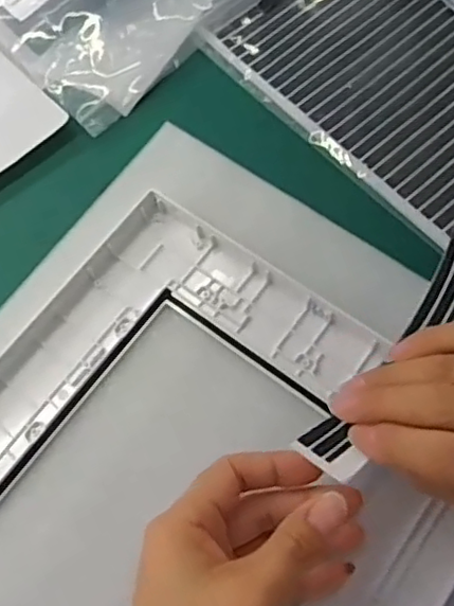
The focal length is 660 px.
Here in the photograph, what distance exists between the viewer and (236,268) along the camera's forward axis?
0.39 m

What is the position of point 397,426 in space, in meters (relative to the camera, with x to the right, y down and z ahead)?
(0.072, 0.051, 0.282)

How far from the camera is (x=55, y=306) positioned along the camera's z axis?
388 millimetres

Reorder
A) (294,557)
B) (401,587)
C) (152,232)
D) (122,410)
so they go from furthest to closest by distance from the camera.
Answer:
(152,232) > (122,410) > (401,587) > (294,557)

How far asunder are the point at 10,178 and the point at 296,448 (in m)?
0.26

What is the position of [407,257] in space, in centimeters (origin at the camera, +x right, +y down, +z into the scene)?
(10.8, -2.7, 39.8)

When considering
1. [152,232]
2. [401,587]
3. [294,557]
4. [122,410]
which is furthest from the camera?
[152,232]

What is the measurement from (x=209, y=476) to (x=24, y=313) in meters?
0.16

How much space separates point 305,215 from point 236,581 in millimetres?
224

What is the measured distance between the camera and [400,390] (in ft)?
0.95

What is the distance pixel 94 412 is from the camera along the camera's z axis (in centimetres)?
37.1

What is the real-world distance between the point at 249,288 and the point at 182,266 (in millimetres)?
43

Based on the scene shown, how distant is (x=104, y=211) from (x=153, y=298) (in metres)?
0.07

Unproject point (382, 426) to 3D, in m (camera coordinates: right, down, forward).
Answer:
(0.066, 0.052, 0.287)

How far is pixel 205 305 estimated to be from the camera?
15.23 inches

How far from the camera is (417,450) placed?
10.81 inches

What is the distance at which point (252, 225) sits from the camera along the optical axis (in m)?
0.40

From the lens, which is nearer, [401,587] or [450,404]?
[450,404]

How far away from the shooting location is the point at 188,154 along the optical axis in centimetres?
42.5

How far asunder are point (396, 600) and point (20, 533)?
191mm

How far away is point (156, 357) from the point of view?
0.38 m

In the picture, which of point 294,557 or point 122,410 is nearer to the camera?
point 294,557

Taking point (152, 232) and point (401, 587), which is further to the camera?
point (152, 232)
